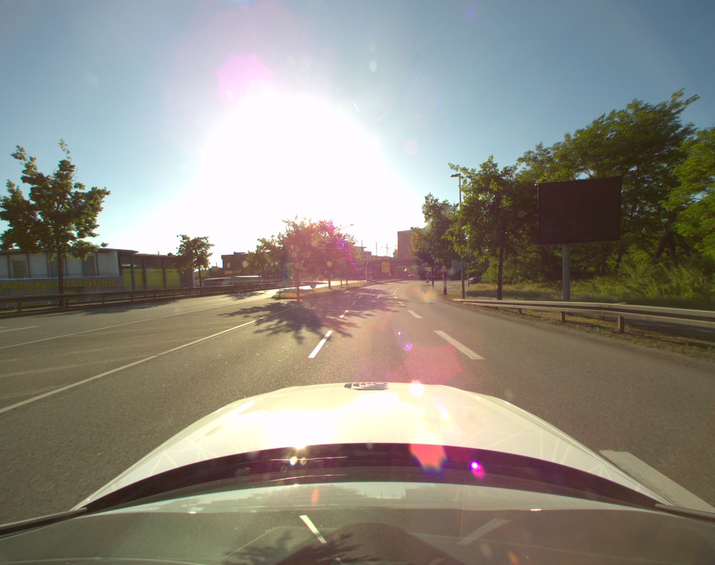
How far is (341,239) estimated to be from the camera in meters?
36.5

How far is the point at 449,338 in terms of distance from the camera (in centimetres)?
701

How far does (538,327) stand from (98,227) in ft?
70.1

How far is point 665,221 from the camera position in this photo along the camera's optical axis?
59.4 ft

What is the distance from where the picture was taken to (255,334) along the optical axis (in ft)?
26.0

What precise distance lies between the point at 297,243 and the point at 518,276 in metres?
22.4

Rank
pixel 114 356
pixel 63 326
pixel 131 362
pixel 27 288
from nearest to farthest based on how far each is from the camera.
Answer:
pixel 131 362 → pixel 114 356 → pixel 63 326 → pixel 27 288

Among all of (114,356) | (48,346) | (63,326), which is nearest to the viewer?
(114,356)

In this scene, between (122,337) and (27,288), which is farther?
(27,288)

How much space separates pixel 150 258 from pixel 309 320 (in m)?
38.8

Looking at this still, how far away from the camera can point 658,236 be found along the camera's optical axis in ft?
69.4

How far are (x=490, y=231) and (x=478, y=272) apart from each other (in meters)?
57.8

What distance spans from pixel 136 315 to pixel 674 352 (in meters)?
17.6

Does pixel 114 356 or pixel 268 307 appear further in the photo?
pixel 268 307

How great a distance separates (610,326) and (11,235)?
2644 centimetres

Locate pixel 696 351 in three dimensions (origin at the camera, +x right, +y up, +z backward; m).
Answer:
(6.08, -1.26, -4.87)

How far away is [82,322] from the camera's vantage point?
33.5 feet

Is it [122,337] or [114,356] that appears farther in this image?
[122,337]

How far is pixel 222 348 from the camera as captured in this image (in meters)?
6.27

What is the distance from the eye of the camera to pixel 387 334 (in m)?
7.77

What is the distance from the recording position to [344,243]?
118ft

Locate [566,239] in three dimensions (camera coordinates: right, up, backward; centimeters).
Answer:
(703, 141, -923)

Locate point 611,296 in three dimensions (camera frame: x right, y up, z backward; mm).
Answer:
(12067, -758, -12959)
